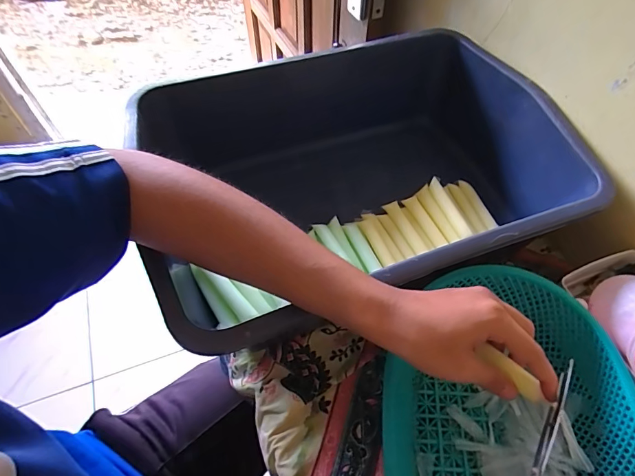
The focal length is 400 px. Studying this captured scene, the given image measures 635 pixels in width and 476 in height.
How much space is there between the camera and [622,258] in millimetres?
444

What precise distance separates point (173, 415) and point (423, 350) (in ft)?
1.260

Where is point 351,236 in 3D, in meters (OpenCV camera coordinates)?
(0.048, -0.002, 0.547)

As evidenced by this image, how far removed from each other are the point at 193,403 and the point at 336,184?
0.386m

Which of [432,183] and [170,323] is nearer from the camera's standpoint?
[170,323]

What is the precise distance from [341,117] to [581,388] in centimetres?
48.0

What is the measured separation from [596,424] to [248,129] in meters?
0.562

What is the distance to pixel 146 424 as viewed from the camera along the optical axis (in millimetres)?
515

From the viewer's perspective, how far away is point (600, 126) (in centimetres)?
44.2

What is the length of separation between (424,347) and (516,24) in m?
0.480

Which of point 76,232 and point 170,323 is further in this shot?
point 170,323

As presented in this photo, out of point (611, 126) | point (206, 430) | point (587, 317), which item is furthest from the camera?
point (206, 430)

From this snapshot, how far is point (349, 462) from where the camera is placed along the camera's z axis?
1.326ft

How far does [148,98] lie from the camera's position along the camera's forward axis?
529 millimetres

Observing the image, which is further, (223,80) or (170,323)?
(223,80)

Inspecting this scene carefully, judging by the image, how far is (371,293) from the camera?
0.301 metres

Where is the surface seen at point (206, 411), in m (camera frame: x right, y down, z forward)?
(-0.144, 0.226, 0.530)

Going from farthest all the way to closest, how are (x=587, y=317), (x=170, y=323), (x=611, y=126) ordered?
1. (x=611, y=126)
2. (x=587, y=317)
3. (x=170, y=323)

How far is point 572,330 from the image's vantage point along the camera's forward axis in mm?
397

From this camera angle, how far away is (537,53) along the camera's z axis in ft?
1.639

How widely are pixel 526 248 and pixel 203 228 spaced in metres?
0.433

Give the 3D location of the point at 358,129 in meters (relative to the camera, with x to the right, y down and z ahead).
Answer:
(0.068, -0.177, 0.646)

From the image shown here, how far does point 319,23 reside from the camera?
971 millimetres
